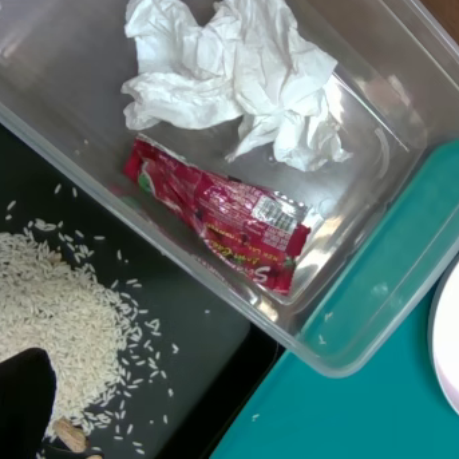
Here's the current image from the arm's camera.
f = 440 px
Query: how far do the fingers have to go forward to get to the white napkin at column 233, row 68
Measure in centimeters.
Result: Still 20.4 centimeters.
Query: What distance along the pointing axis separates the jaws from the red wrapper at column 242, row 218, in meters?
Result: 0.203 meters forward.
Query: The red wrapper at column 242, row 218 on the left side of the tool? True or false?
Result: True.
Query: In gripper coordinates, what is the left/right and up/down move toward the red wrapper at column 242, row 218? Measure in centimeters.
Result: The in-plane displacement from the gripper axis to the red wrapper at column 242, row 218 amounts to 1.5 centimeters to the left and 6.1 centimeters down.
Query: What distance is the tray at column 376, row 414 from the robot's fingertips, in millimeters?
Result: roughly 303 millimeters
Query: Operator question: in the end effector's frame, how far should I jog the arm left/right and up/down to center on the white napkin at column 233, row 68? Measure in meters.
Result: You'd move 0.018 meters to the left and 0.039 meters up.
